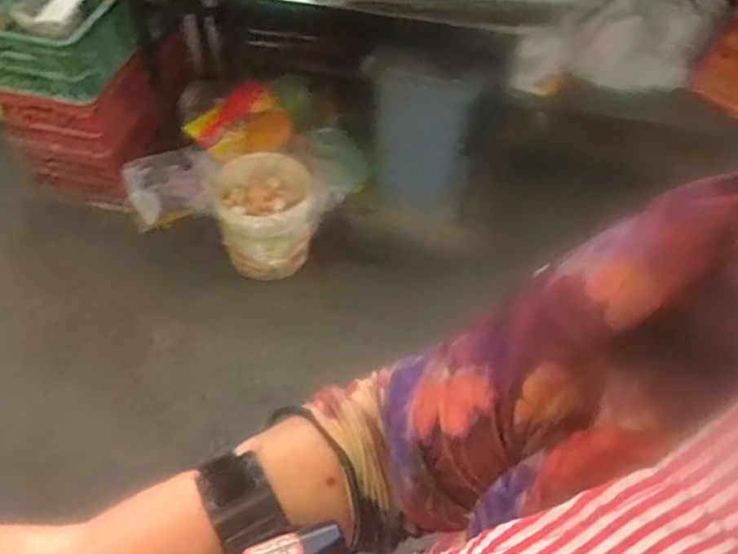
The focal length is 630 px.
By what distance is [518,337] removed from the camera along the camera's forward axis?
259mm

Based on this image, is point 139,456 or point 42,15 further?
point 42,15

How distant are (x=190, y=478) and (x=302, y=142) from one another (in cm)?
178.2

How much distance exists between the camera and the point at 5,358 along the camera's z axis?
1650 millimetres

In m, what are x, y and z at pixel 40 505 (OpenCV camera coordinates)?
(-0.751, 0.522, 1.435)

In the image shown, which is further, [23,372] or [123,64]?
[123,64]

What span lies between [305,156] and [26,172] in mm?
860

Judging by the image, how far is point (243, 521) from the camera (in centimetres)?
33.8

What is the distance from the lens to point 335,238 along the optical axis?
1.911 m

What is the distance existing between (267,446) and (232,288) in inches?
58.81

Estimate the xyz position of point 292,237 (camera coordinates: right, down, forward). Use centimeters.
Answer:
(-21.1, -10.8, 172.9)

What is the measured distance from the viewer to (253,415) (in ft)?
4.958

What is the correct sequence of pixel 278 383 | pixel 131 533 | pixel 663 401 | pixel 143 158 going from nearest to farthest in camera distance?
pixel 663 401 < pixel 131 533 < pixel 278 383 < pixel 143 158

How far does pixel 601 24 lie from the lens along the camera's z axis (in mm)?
2371

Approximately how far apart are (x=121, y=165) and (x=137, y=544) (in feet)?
5.995

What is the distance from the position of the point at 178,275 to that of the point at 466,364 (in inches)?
63.45

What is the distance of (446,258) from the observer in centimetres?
205.7

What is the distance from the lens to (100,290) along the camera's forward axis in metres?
1.771

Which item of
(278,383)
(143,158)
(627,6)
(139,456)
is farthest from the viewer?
(627,6)

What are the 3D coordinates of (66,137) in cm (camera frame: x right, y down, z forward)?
(-87.0, -40.1, 179.4)

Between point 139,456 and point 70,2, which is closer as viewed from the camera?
point 139,456

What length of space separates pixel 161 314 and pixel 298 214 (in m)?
0.459

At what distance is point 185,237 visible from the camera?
187.3cm
